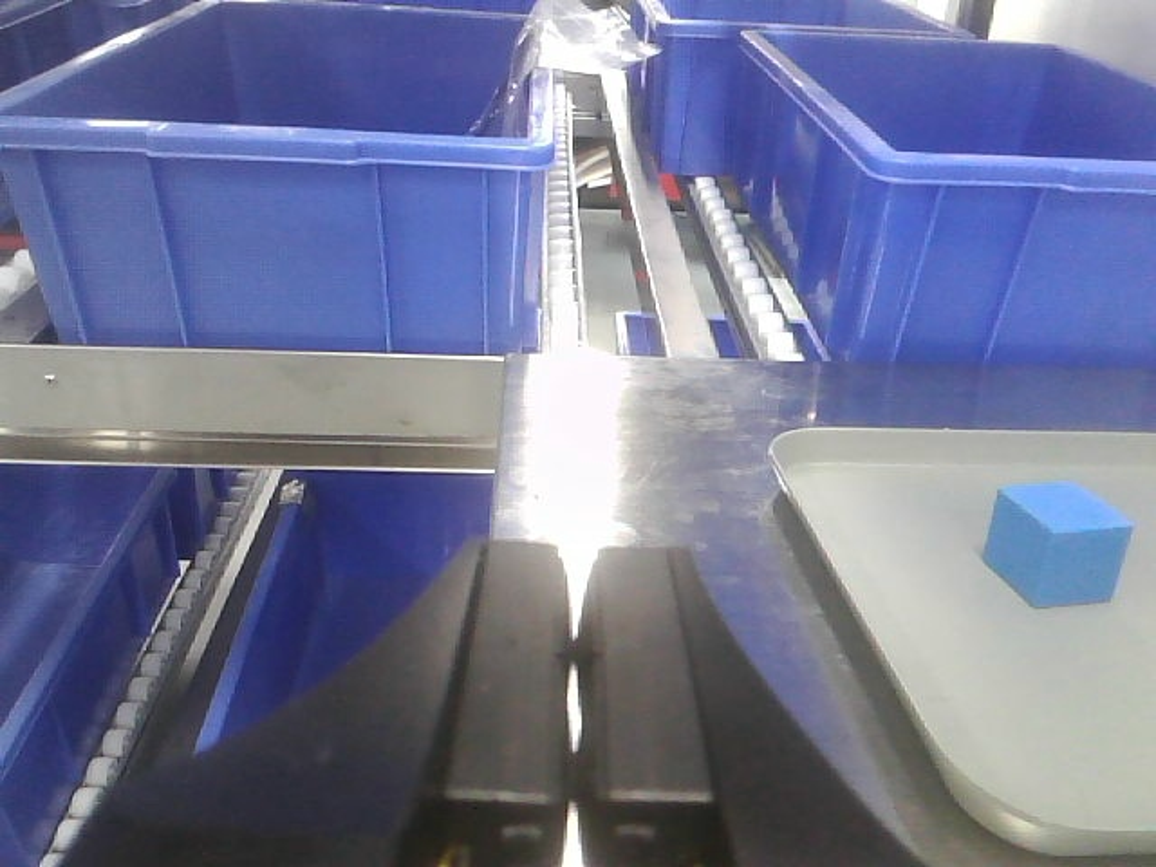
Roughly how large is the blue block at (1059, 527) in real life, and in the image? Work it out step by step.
Real span ≈ 5.3 cm
Opposite edges: (1040, 607), (1071, 482)
Apparent span = √((1071 − 1040)² + (607 − 482)²) = 129 px
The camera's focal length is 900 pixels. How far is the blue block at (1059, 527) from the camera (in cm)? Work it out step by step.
Distance = focal length × real span ÷ apparent span = 900 × 5.3 ÷ 129 = 37.0 cm
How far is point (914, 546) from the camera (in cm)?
39.4
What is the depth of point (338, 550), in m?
1.18
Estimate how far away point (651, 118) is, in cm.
104.7
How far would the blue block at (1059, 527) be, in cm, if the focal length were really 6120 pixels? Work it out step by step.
Distance = focal length × real span ÷ apparent span = 6120 × 5.3 ÷ 129 = 251.4 cm
